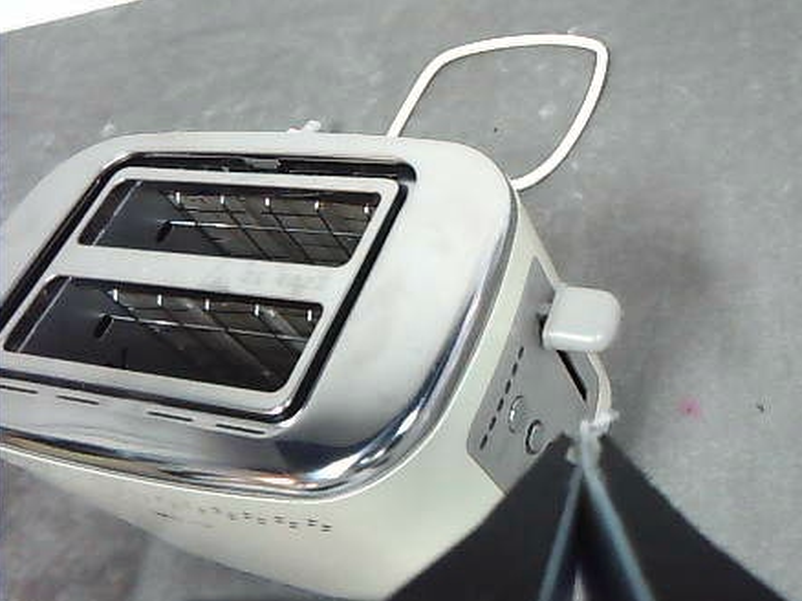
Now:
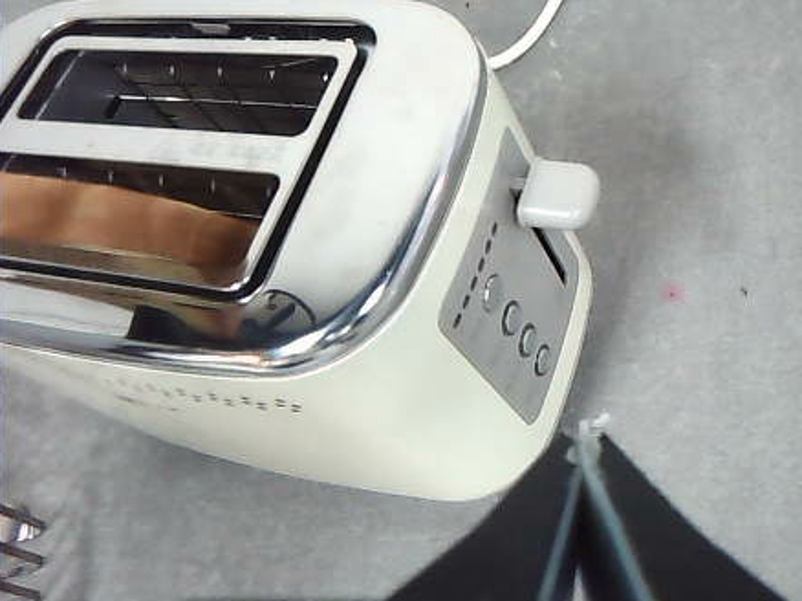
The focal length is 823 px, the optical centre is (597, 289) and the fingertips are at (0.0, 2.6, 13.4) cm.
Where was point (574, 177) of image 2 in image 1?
[597, 303]
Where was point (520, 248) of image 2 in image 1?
[545, 369]
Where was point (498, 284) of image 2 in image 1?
[523, 405]
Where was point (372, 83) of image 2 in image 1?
[412, 217]
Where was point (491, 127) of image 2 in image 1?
[520, 258]
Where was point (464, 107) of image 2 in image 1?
[495, 240]
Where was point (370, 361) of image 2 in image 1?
[401, 484]
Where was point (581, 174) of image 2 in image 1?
[603, 301]
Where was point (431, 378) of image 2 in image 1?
[457, 498]
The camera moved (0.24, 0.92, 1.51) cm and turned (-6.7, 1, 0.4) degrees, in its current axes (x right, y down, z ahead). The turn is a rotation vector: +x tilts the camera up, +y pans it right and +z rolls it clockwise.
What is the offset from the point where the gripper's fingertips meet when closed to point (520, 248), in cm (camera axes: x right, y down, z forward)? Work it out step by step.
Same point in image 1: (545, 369)
Lens distortion: small
Without the rotation = (545, 369) rotated by (6.7, -1, -0.4) degrees = (531, 273)
Disparity in y = 273 − 248 = 25 px
Pixels from centre = 273 − 289 = -16 px
Depth = (focal length × move down − pixels from centre × move ahead) / disparity = (823 × 0.92 − (-16) × 1.51) / 25 = (757.16 − (-24.16)) / 25 = 781.32 / 25 = 31.3 cm
Right of the camera = (x − centre x) × depth / focal length = (520 − 597) × 31.3 / 823 = -2.9 cm
Down from the camera = (y − centre y) × depth / focal length = (248 − 289) × 31.3 / 823 = -1.6 cm
Offset = (right, down, depth) − fingertips = (-2.9, -1.6, 31.3) − (0.0, 2.6, 13.4) = (-2.9, -4.2, 17.9) cm
Between the fingers? no
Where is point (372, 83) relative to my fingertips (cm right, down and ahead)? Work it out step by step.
Same point in image 1: (412, 217)
Lens distortion: small
Without the rotation = (412, 217) rotated by (6.7, -1, -0.4) degrees = (393, 119)
Disparity in y = 119 − 83 = 36 px
Pixels from centre = 119 − 289 = -170 px
Depth = (focal length × move down − pixels from centre × move ahead) / disparity = (823 × 0.92 − (-170) × 1.51) / 36 = (757.16 − (-256.7)) / 36 = 1013.86 / 36 = 28.2 cm
Right of the camera = (x − centre x) × depth / focal length = (372 − 597) × 28.2 / 823 = -7.7 cm
Down from the camera = (y − centre y) × depth / focal length = (83 − 289) × 28.2 / 823 = -7.1 cm
Offset = (right, down, depth) − fingertips = (-7.7, -7.1, 28.2) − (0.0, 2.6, 13.4) = (-7.7, -9.7, 14.8) cm
Between the fingers? no
